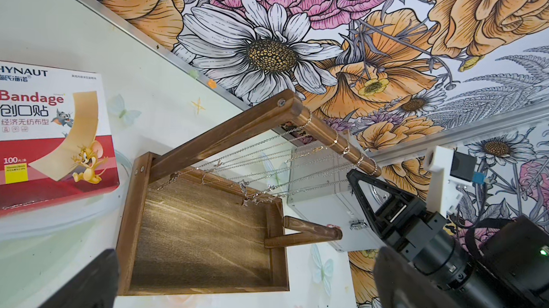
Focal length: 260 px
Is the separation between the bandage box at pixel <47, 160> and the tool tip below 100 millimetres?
No
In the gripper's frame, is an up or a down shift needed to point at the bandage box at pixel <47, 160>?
Down
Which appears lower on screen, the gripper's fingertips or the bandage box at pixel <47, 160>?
The gripper's fingertips
